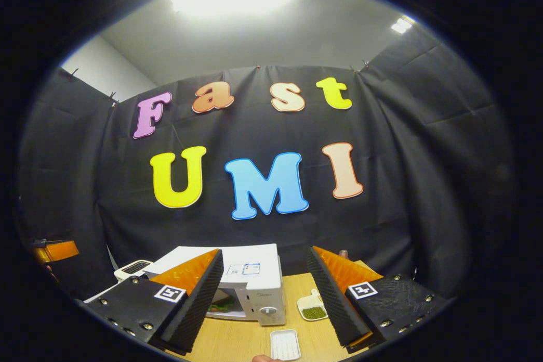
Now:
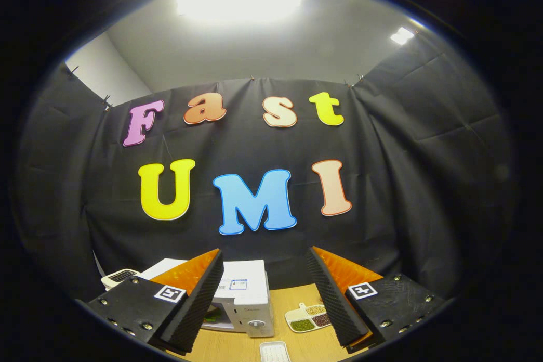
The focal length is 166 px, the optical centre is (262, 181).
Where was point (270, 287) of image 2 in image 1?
[283, 272]
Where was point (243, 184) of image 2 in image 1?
[255, 169]
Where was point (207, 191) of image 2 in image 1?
[219, 176]
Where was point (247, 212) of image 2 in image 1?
[259, 196]
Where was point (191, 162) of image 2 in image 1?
[203, 149]
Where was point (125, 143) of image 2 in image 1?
[135, 136]
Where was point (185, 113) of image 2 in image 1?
[193, 102]
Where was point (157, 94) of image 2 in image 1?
[163, 87]
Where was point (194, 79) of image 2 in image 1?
[199, 71]
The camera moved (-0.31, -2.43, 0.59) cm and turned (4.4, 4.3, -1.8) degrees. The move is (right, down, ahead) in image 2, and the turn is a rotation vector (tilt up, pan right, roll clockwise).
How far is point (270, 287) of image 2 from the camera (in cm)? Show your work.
Same point in image 1: (283, 272)
Lens distortion: too large to triangulate
Estimated depth ≈ 60.6 cm
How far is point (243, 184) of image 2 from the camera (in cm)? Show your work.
Same point in image 1: (255, 169)
Lens distortion: small
With the camera's turn undone = (255, 169) rotated by (-4.4, -4.3, 1.8) degrees = (243, 181)
Parallax in y = 181 - 184 = -3 px, too small to triangulate
Estimated depth ≈ 71.2 cm
